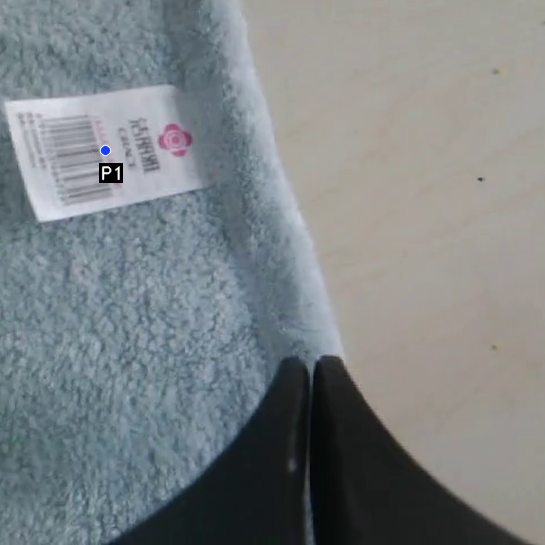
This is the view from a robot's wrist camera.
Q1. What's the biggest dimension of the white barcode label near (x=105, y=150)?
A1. The maximum extent of the white barcode label near (x=105, y=150) is roughly 4.7 centimetres.

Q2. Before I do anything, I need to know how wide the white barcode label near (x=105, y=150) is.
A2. The white barcode label near (x=105, y=150) measures 3.2 centimetres across.

